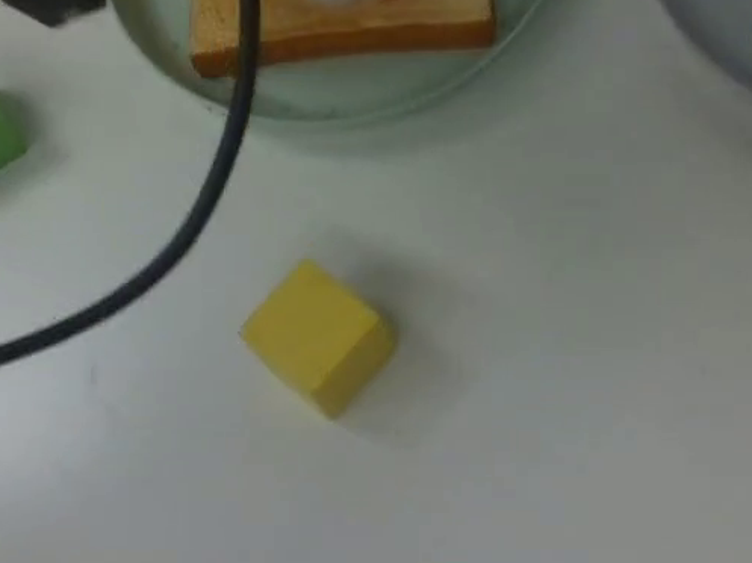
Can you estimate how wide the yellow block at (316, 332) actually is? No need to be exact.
~4cm.
